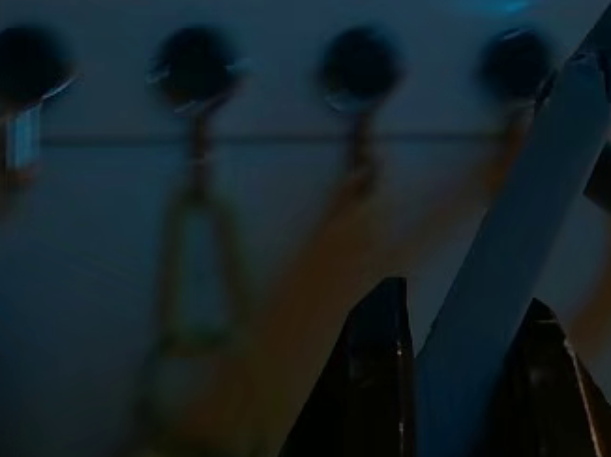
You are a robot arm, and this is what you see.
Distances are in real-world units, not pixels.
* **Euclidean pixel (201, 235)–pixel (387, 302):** 10.2 cm
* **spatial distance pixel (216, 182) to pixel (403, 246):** 5.0 cm
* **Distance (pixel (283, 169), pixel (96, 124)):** 4.6 cm
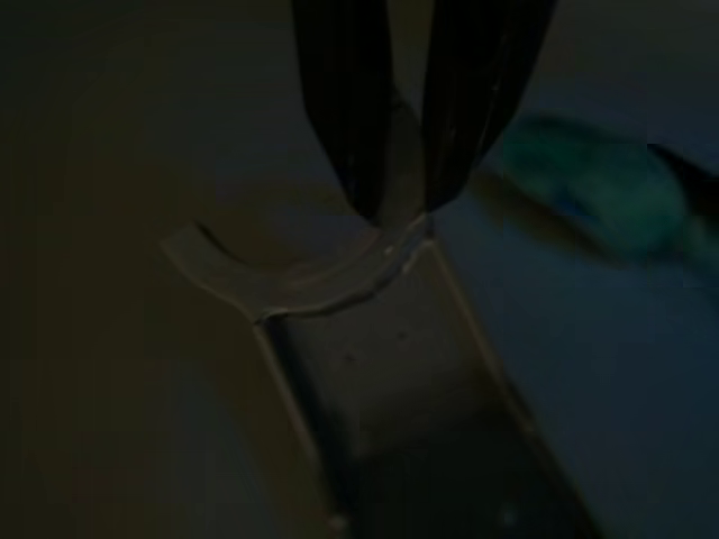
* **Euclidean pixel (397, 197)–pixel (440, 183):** 1.1 cm
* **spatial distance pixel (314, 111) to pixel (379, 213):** 2.6 cm
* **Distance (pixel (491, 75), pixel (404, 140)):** 2.4 cm
